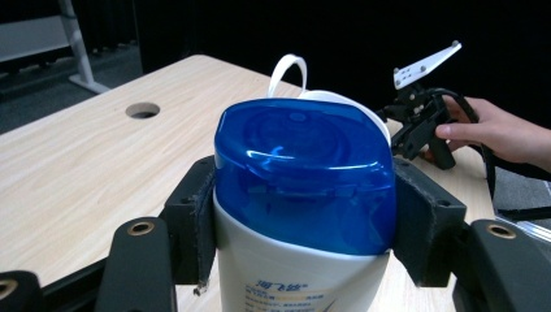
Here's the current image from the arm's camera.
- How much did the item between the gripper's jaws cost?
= Can't tell from the photo.
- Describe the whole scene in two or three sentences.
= A black gripper's jaws are on either side of a white bottle with a blue cap, in front of a light wood tabletop with a round hole in it. Behind the bottle is a white object with a loop-shaped handle, and on the right a person's hand holds a black device with a white strip on top. The background is mostly dark, with a grey floor and a pale metal leg visible at the upper left.
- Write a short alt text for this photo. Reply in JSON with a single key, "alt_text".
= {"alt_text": "A white bottle with a translucent blue cap between black gripper jaws, above a light wood table, with a hand holding a black device behind it."}
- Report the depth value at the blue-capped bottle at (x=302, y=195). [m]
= 0.070
